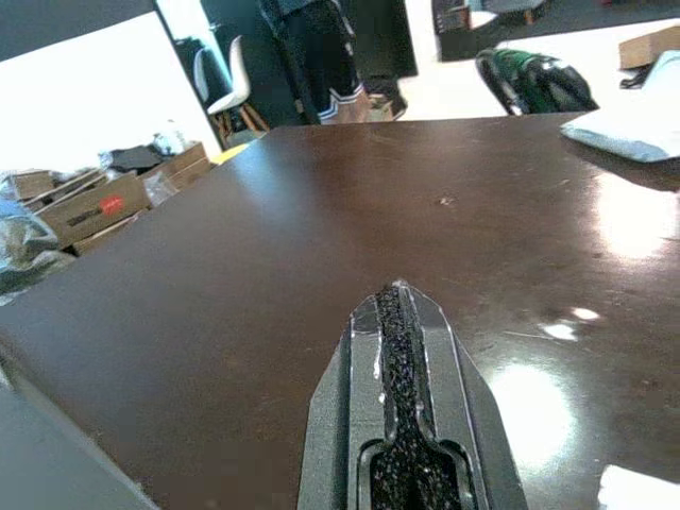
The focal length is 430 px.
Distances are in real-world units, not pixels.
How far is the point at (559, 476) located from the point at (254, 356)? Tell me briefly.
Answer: Looks like 26.1 cm.
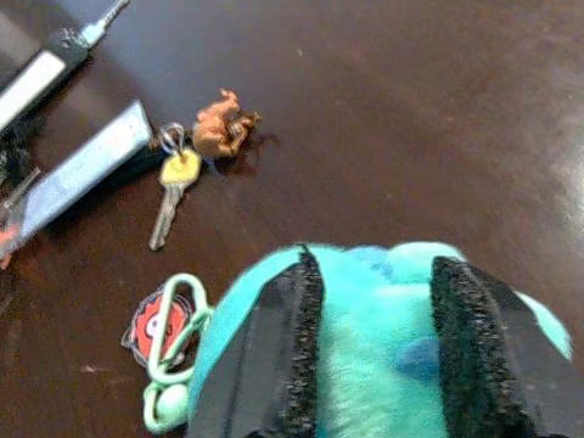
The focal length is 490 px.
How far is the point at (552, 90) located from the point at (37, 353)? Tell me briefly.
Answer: Looks like 23.5 cm.
